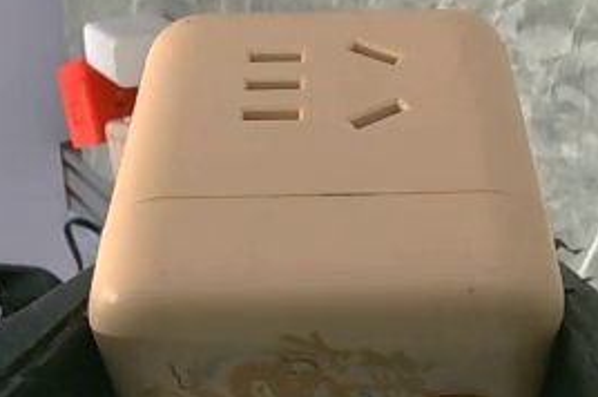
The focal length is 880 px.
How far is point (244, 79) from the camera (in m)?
0.12
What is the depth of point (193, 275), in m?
0.10
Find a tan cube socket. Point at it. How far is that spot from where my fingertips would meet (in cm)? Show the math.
Where the fingertips would meet: at (335, 256), depth ~ 14.9 cm
Tan cube socket: at (329, 295), depth ~ 9.7 cm
Forward = object depth - fingertip depth = 9.7 - 14.9 = -5.2 cm
Right of the fingertips ~ 0.1 cm
Down from the fingertips ~ -0.2 cm
Total distance = sqrt(forward**2 + right**2 + down**2) = sqrt((-5.2)**2 + 0.1**2 + (-0.2)**2) = 5.2 cm
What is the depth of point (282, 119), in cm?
11.7
